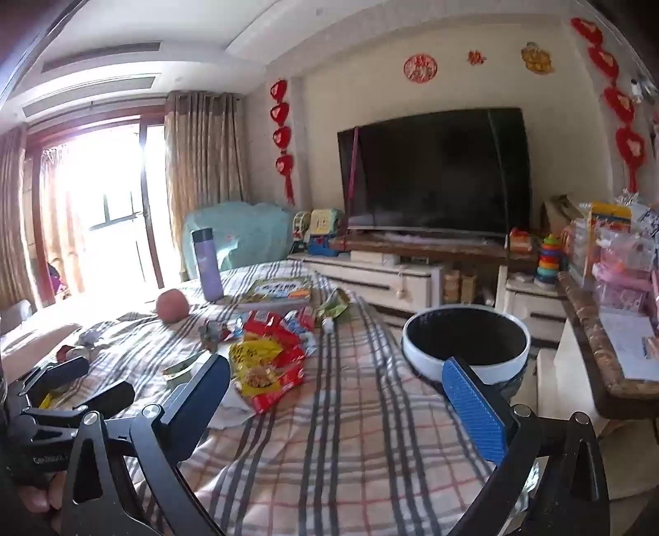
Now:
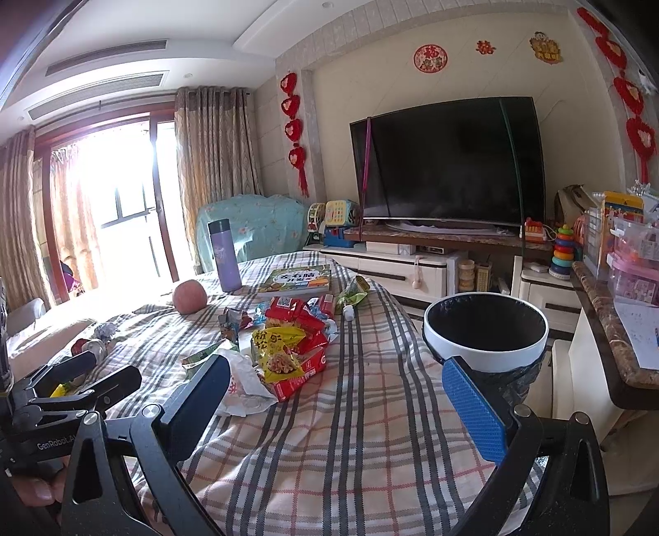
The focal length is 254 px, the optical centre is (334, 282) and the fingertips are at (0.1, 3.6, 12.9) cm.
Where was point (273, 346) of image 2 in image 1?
[249, 360]
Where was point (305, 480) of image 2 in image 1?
[281, 492]
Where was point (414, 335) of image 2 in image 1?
[393, 349]
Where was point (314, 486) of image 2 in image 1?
[290, 499]
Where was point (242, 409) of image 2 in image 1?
[220, 421]
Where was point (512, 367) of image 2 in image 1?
[491, 381]
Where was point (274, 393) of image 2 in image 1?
[252, 406]
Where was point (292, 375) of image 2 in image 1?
[269, 389]
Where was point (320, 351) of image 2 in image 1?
[297, 364]
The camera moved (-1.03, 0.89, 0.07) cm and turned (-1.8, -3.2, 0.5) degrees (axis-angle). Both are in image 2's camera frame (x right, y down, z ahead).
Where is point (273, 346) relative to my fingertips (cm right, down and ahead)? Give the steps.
Match in image 1: (249, 360)
Lens distortion: small
Corrected for the turn = (249, 360) rotated by (1.8, 3.2, -0.5) degrees = (266, 351)
Shift in x = 266 - 273 = -7 px, too small to triangulate
Estimated depth ≈ 26.9 cm
Right of the camera ≈ -6.8 cm
Down from the camera ≈ 7.0 cm
From the fingertips = (right, down, depth) - fingertips = (-6.8, 7.0, 26.9) - (0.1, 3.6, 12.9) = (-6.9, 3.4, 14.0) cm
Between the fingers? no
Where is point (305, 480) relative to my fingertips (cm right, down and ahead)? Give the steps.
Match in image 1: (281, 492)
Lens distortion: too large to triangulate
Estimated depth ≈ 16.5 cm
Right of the camera ≈ -2.4 cm
Down from the camera ≈ 16.6 cm
From the fingertips = (right, down, depth) - fingertips = (-2.4, 16.6, 16.5) - (0.1, 3.6, 12.9) = (-2.5, 13.0, 3.6) cm
Between the fingers? no
